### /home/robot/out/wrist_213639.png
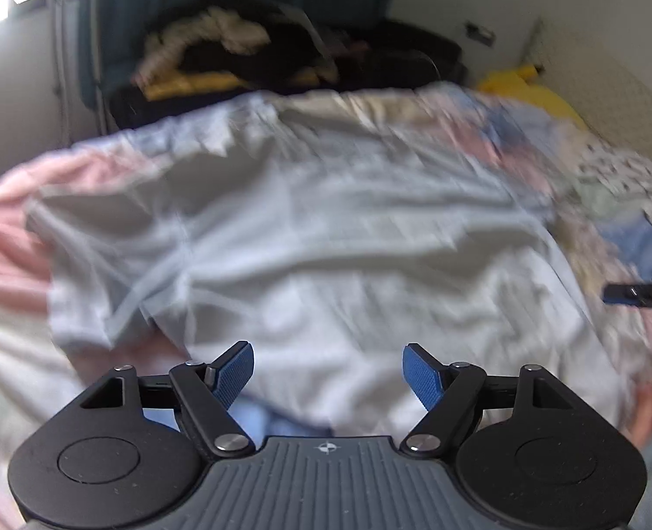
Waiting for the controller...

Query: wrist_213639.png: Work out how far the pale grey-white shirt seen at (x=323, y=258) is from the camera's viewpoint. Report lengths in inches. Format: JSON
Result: {"estimate_in": 10.8}
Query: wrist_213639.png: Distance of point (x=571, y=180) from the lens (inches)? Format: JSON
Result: {"estimate_in": 26.8}
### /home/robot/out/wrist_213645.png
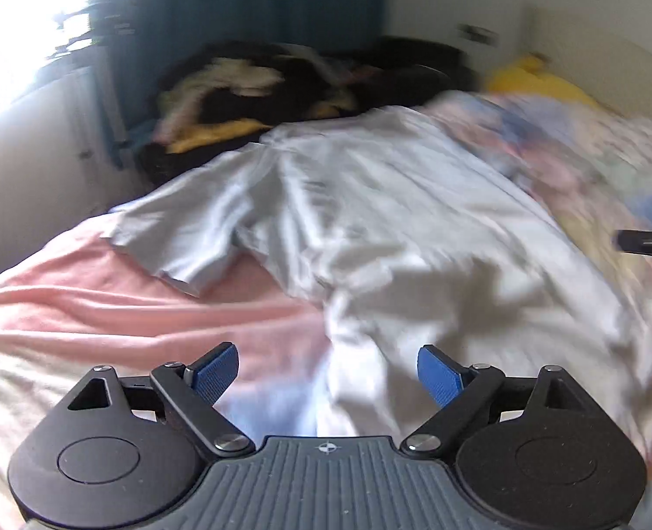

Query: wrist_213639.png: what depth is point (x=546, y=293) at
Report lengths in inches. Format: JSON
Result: {"estimate_in": 13.0}
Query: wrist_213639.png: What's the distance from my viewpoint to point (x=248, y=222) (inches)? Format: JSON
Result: {"estimate_in": 12.1}
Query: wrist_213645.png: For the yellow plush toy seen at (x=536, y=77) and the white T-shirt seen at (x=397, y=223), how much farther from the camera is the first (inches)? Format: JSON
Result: {"estimate_in": 16.4}
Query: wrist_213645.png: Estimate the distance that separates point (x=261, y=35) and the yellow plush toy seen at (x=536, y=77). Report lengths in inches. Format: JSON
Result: {"estimate_in": 48.6}
